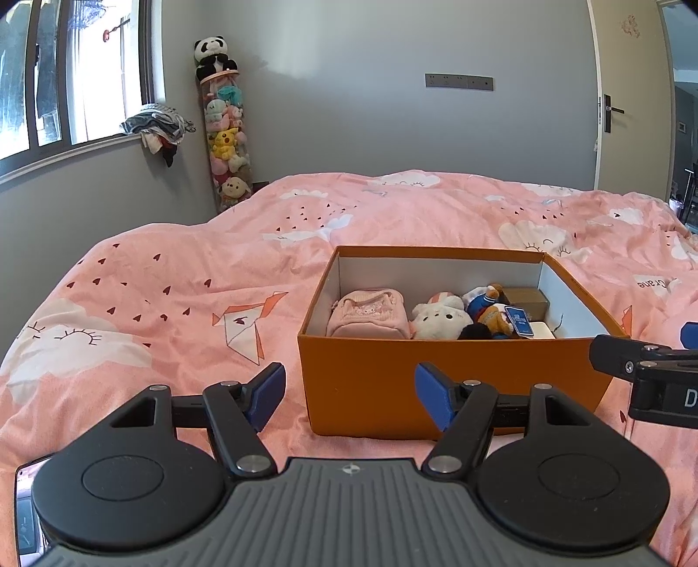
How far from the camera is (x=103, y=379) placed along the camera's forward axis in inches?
7.78

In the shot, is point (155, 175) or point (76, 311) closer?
point (76, 311)

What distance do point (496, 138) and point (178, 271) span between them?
193.1cm

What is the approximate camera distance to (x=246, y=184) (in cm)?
202.5

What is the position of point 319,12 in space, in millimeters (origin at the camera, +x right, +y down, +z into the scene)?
(-197, -1759, 1491)

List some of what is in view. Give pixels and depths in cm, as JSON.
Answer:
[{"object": "pink bedspread", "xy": [174, 279], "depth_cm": 44.2}]

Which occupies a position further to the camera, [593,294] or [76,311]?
[593,294]

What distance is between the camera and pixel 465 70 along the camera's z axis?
154.3 cm

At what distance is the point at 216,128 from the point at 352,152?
898 mm

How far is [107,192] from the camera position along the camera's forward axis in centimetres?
113.1

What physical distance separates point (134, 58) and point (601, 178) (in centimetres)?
296.8

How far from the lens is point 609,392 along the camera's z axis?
259 millimetres

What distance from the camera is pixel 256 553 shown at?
0.120 feet

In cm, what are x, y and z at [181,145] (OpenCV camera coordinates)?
(-101.2, -86.8, 161.7)

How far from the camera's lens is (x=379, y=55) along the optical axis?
159.5 centimetres

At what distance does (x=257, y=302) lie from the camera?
0.449 metres

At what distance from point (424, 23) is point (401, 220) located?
5.751 feet

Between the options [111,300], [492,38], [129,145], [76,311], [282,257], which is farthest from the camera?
[492,38]
